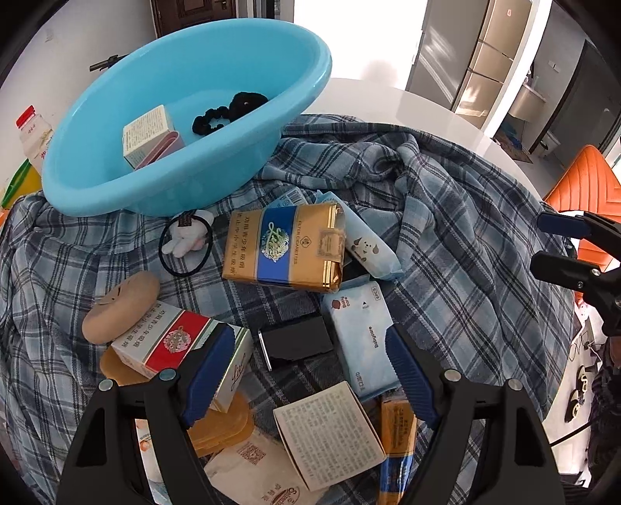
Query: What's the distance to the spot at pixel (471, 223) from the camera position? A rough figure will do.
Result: 20 cm or so.
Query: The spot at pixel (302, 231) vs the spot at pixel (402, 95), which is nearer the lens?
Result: the spot at pixel (302, 231)
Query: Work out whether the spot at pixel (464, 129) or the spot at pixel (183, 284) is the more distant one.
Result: The spot at pixel (464, 129) is farther.
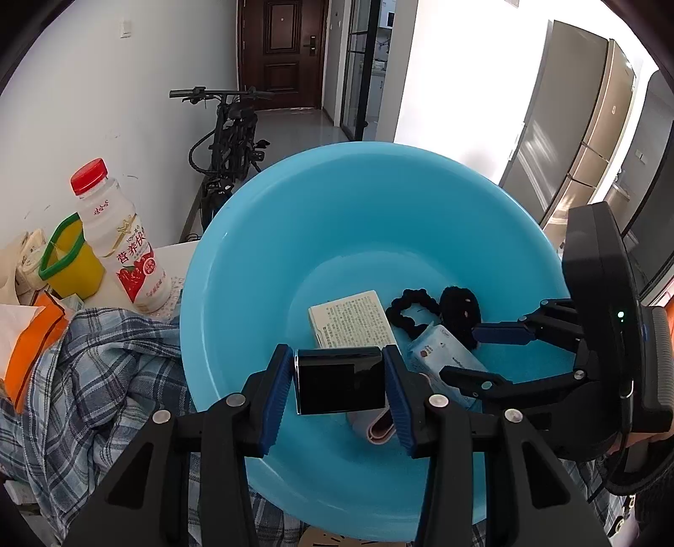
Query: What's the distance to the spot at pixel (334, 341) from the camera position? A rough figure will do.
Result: 19 cm or so.
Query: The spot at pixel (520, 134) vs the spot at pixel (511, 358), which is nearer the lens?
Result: the spot at pixel (511, 358)
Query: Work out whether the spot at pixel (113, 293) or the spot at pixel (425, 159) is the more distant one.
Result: The spot at pixel (113, 293) is farther.
